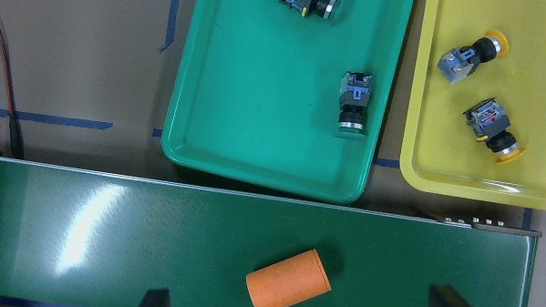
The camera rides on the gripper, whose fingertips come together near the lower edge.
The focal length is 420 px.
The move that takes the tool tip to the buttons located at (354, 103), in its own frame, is 9 cm right, 7 cm up and 34 cm forward.
